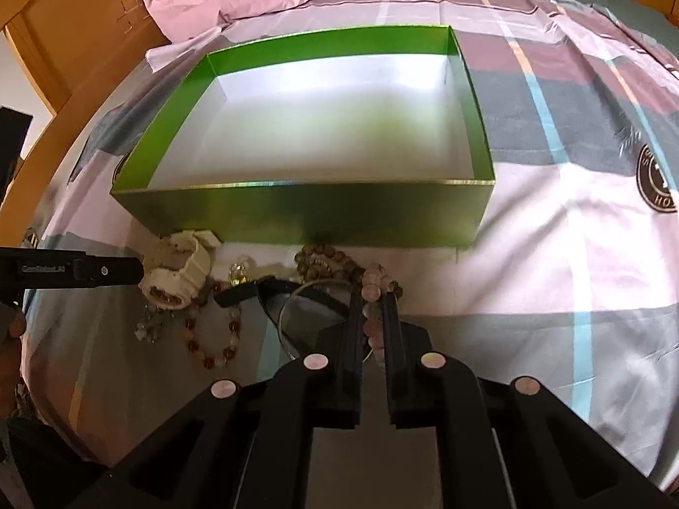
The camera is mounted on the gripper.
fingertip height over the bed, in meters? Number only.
0.062
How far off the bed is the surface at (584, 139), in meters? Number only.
0.000
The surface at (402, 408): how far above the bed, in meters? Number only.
0.114
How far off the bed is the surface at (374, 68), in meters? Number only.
0.022
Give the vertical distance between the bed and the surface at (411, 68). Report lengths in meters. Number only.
0.021
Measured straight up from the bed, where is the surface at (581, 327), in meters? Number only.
0.000
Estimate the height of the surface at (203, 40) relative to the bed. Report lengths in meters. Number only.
0.031
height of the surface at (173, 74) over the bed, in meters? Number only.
0.027
